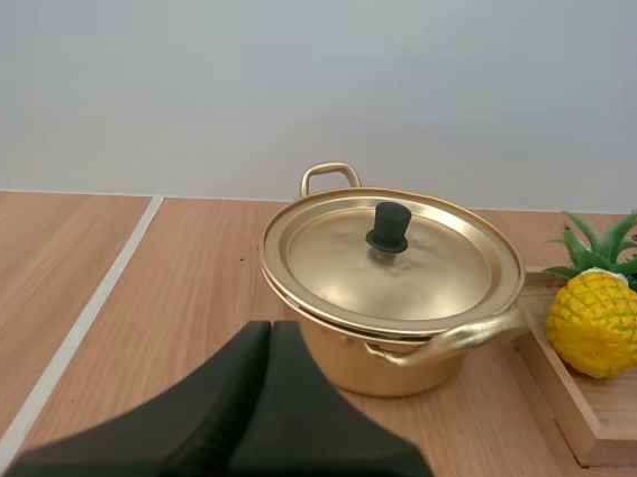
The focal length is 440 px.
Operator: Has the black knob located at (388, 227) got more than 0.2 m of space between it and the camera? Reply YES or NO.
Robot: YES
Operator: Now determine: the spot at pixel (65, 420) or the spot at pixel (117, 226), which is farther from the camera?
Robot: The spot at pixel (117, 226) is farther.
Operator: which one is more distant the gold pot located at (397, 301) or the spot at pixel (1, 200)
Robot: It's the spot at pixel (1, 200).
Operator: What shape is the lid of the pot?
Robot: Round, like a disc
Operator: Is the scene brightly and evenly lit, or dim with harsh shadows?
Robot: The scene is brightly and fairly evenly lit, without harsh shadows.
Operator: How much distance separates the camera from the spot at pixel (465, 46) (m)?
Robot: Roughly 0.407 m.
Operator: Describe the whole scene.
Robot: A gold-colored pot with two handles sits on a wood-grain surface, covered by a matching lid with a black knob. To its right is a wooden tray holding a yellow toy-like pineapple with green leaves. A plain pale wall is behind them, a white stripe runs along the surface on the left, and dark gripper fingers show at the bottom.
